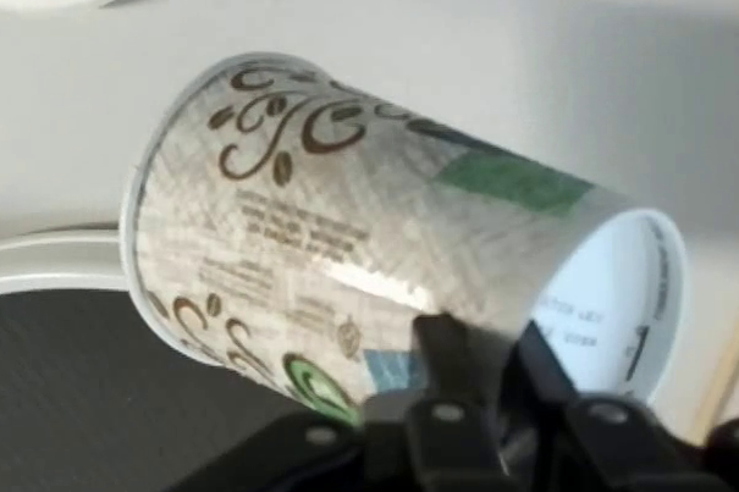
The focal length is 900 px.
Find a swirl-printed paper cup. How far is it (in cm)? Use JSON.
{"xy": [359, 213], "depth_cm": 17.6}
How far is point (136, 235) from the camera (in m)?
0.21
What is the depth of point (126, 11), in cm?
32.7
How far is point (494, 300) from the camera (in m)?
0.16
